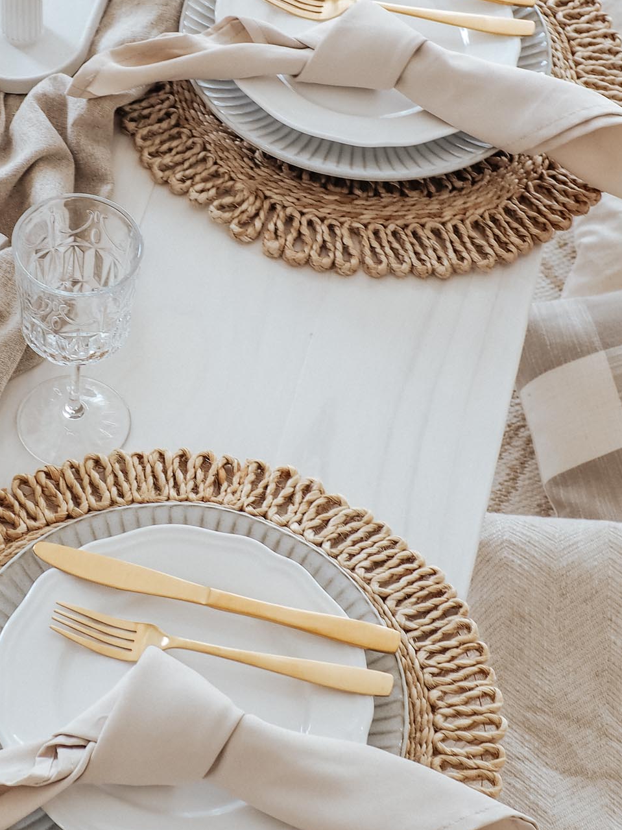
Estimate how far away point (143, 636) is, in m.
0.85
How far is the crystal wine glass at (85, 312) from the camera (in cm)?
99.2
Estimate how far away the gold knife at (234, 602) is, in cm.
87.2
